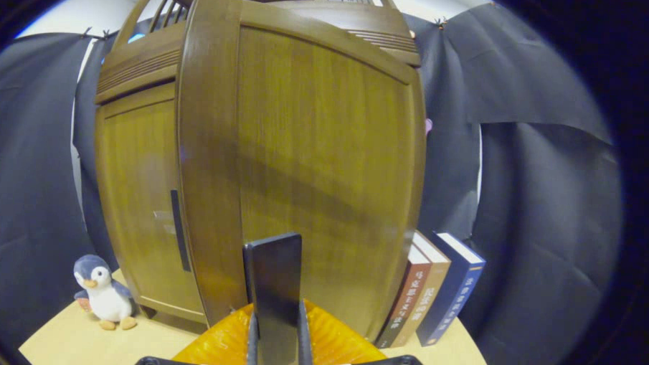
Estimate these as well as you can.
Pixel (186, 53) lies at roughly 9 cm from the camera.
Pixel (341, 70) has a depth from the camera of 15 cm.
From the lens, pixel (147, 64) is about 25 cm away.
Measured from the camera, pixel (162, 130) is 28 cm away.
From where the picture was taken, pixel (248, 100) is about 12 cm away.
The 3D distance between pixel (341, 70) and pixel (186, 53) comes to 11 cm.
